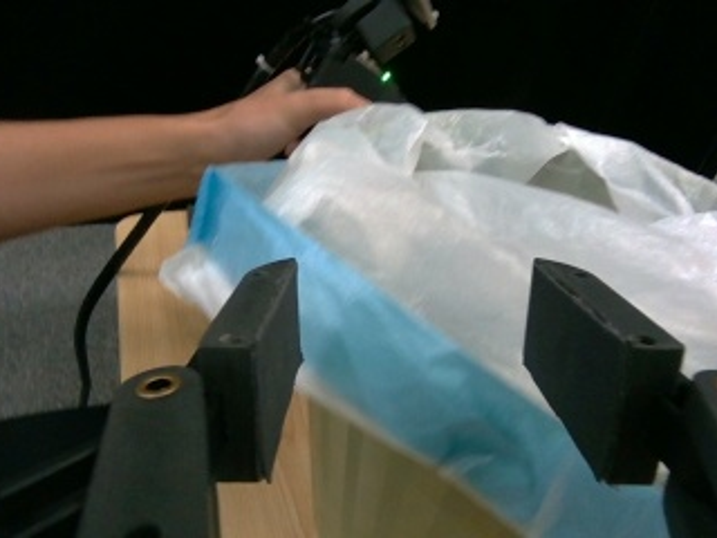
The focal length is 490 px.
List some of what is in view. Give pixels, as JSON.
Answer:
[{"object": "blue band", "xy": [368, 337]}]

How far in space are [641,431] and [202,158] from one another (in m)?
0.299

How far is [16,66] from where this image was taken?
968 mm

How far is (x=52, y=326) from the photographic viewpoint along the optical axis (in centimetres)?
118.3

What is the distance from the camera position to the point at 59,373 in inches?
42.19

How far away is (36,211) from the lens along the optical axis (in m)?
0.304

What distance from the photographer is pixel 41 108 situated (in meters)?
1.032

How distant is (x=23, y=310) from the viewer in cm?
122.4

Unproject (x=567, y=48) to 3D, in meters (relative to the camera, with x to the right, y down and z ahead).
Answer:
(0.625, -0.658, 1.427)

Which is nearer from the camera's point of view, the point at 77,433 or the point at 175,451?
the point at 175,451

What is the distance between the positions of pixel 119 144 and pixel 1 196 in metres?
0.074

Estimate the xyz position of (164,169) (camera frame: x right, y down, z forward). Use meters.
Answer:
(-0.124, -0.064, 0.315)

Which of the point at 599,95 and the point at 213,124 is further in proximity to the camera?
the point at 599,95

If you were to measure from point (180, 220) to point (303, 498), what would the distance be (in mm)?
326

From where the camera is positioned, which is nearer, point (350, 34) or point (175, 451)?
point (175, 451)

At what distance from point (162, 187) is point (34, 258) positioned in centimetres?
131.9

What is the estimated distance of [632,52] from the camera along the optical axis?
134.2 cm

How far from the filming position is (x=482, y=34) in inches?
52.36
